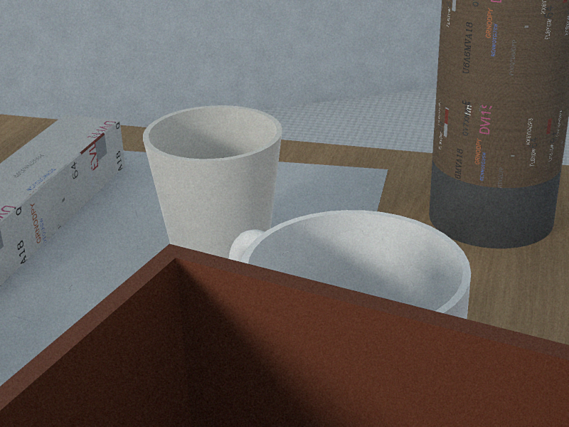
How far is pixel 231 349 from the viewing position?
30.2cm

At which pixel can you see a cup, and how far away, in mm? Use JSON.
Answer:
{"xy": [214, 186], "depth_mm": 455}

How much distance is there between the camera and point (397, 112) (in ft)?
9.91

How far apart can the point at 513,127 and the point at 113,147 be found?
272 mm

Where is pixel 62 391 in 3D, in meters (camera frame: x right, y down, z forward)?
(-0.063, 0.050, 0.254)

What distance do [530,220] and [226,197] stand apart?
184 millimetres

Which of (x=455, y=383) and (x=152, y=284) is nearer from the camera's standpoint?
(x=455, y=383)

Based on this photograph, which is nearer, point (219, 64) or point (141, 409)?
point (141, 409)

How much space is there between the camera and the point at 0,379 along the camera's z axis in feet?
1.41

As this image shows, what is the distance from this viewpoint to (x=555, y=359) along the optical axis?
24.5 cm

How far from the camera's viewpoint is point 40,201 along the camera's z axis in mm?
532

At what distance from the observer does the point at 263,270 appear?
0.943 feet

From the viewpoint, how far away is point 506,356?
0.25 m

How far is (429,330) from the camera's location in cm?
26.1

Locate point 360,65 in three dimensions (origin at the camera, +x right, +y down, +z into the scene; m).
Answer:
(0.264, -0.510, 3.099)

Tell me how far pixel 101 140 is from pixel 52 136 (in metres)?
0.03

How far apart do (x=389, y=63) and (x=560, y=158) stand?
2661 millimetres

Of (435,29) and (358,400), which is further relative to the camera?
(435,29)
